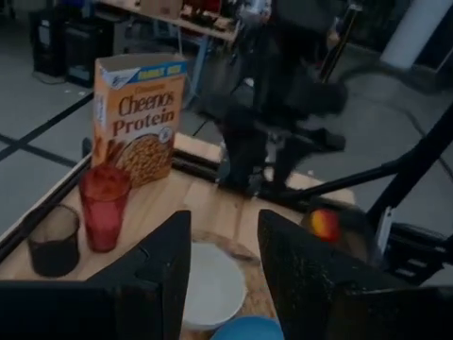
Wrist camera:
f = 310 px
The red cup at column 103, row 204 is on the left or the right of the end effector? left
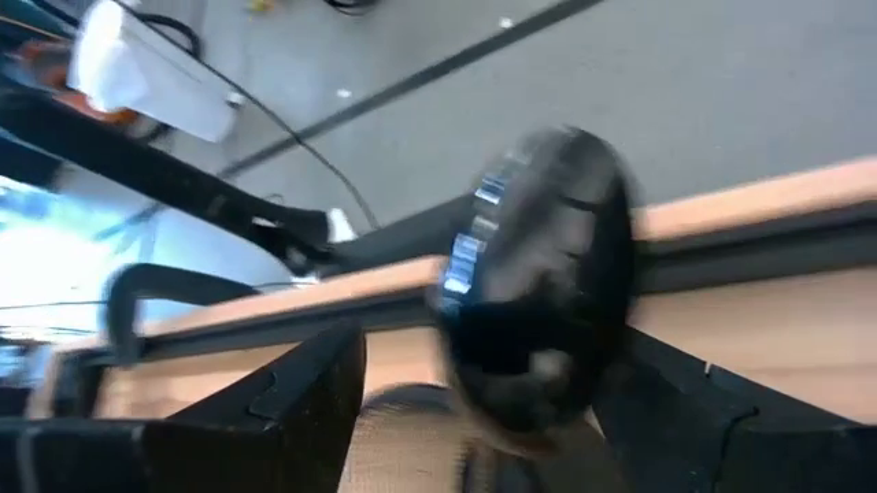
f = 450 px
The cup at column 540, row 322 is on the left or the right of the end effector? right
